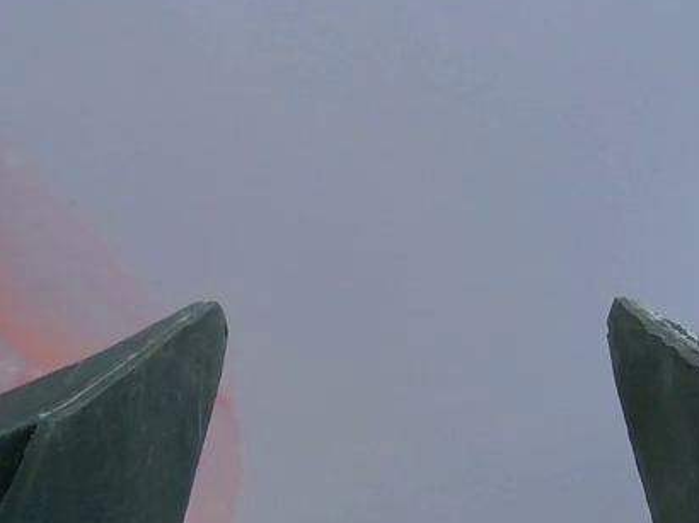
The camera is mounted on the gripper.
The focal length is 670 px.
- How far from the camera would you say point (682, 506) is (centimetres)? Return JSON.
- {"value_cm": 10.6}
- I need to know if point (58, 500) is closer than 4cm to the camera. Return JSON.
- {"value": false}
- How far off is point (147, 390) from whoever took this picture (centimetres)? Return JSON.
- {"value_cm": 11.3}
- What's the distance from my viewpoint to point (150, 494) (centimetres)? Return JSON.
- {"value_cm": 11.6}
